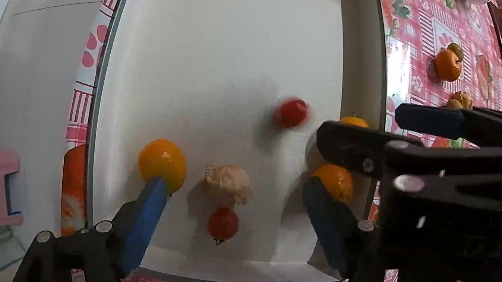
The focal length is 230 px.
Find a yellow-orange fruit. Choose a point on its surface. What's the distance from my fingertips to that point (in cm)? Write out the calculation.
Where the fingertips would meet: pixel (234, 180), depth ~ 13.1 cm
Yellow-orange fruit: pixel (162, 164), depth ~ 14.1 cm
Forward = object depth - fingertip depth = 14.1 - 13.1 = 1.0 cm
Right of the fingertips ~ -4.6 cm
Down from the fingertips ~ -0.7 cm
Distance = sqrt(forward**2 + right**2 + down**2) = sqrt(1.0**2 + (-4.6)**2 + (-0.7)**2) = 4.8 cm
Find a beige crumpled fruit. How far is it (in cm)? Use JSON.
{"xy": [227, 184], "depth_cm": 14.8}
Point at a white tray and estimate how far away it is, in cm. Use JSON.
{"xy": [239, 23], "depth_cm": 17.9}
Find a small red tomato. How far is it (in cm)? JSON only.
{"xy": [223, 223], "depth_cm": 15.3}
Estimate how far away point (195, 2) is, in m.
0.18
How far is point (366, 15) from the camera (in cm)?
17.1
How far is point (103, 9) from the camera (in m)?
0.15
